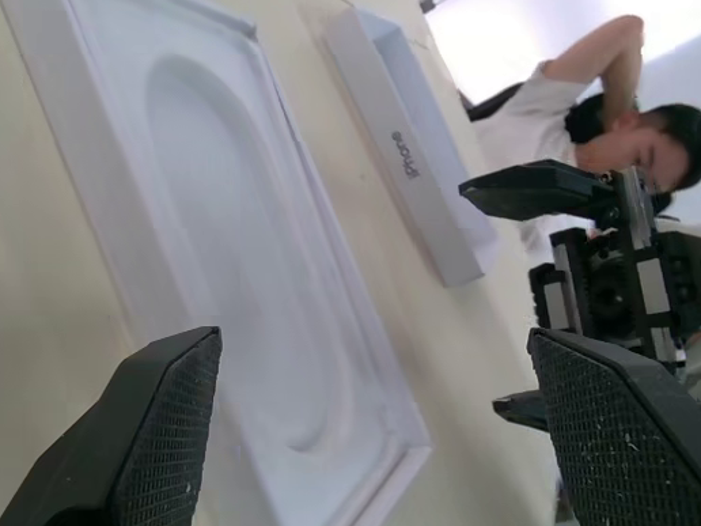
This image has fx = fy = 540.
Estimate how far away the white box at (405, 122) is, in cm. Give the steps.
Real size ≈ 18.7 cm
Opposite edges: (352, 9), (479, 278)
Size in the image = √((479 − 352)² + (278 − 9)²) = 297 px
Depth = focal length × real size / size in the image = 540 × 18.7 / 297 = 34.0 cm
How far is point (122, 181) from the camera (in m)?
0.13
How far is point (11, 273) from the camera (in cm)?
11.6
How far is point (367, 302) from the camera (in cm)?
22.4
